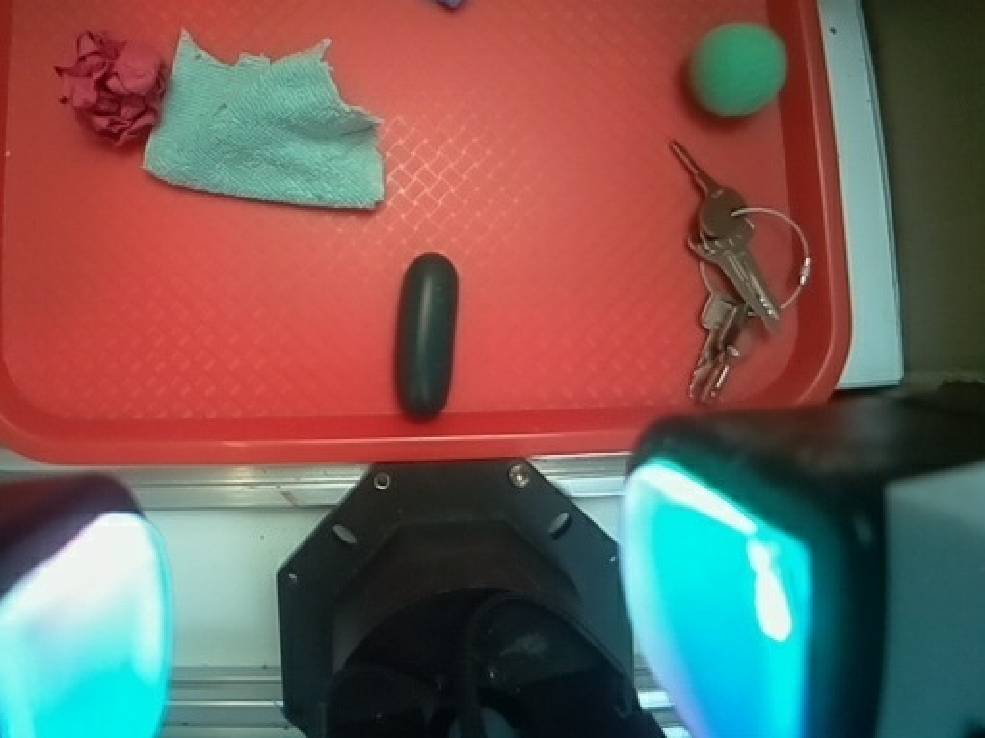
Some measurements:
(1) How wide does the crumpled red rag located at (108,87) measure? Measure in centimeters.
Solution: 5cm
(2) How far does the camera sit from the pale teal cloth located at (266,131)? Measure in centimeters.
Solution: 30cm
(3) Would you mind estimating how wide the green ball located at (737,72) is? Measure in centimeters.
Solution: 5cm
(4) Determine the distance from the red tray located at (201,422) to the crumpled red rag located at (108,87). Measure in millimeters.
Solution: 166mm
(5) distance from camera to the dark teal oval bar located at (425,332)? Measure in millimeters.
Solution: 287mm
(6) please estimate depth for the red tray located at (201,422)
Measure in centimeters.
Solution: 30cm
